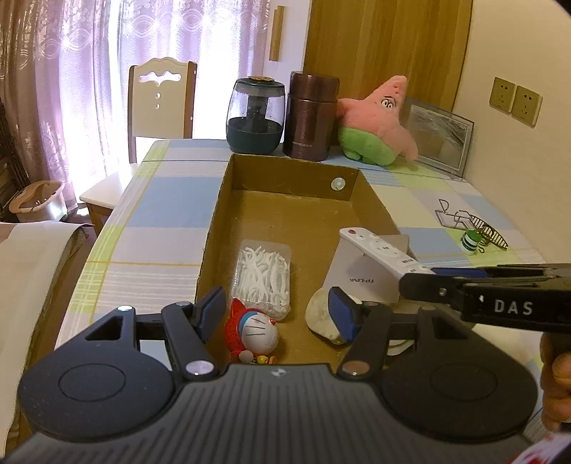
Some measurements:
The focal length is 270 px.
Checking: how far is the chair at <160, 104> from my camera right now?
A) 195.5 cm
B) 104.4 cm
B
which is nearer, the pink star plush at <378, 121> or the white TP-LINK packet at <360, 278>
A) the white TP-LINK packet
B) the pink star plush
A
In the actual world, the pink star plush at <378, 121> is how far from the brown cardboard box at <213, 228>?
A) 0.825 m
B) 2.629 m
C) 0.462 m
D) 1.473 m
C
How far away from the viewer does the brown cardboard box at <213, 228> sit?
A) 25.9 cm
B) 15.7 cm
A
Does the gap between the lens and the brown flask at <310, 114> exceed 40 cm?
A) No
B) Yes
B
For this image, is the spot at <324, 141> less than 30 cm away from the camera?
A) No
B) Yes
A
